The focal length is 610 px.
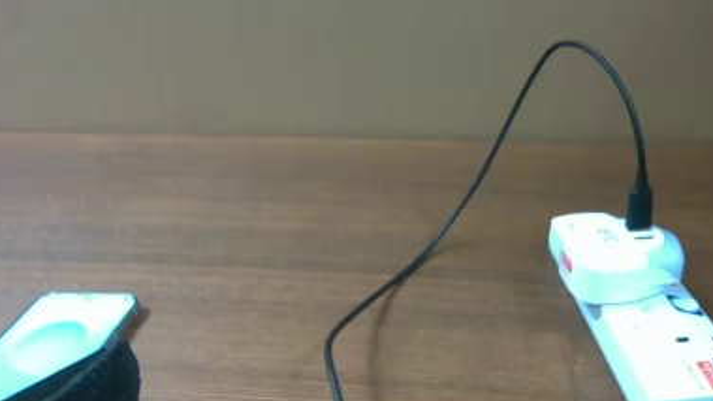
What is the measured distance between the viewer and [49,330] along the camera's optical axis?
0.398m

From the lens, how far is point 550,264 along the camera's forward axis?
433mm

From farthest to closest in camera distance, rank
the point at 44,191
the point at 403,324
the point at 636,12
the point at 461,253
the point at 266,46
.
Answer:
the point at 266,46, the point at 44,191, the point at 636,12, the point at 461,253, the point at 403,324

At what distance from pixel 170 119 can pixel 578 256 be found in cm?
48.6

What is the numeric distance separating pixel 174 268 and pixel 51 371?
0.112 m

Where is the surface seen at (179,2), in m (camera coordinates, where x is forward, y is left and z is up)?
(0.618, 0.174, 0.197)

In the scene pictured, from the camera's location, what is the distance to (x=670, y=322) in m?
0.332

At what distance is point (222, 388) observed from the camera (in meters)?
0.357

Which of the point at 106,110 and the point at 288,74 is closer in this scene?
the point at 288,74

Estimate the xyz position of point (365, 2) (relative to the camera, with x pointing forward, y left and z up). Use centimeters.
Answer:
(58.7, -1.0, 19.3)

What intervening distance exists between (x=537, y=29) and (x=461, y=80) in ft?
0.297

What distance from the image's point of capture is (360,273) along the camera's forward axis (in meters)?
0.440

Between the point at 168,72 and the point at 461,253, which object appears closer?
the point at 461,253

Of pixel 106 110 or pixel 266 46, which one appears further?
pixel 106 110

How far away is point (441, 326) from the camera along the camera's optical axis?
386mm

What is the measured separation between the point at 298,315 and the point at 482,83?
32.5cm

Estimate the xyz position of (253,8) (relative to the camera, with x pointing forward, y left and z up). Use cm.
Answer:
(60.9, 10.1, 19.1)

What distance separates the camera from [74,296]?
42.6 cm

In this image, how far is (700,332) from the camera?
0.327 metres

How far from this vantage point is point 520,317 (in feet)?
1.269

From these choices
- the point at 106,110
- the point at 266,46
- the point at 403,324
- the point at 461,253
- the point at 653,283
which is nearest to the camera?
the point at 653,283

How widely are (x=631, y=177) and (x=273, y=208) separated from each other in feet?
1.062

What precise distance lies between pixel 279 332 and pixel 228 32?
13.82 inches
